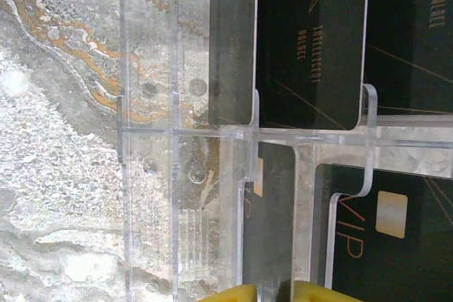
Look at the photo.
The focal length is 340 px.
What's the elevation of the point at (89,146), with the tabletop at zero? approx. 0.0 centimeters
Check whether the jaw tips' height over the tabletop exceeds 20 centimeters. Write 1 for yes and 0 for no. 0
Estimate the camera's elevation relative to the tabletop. approx. 17.0 centimeters
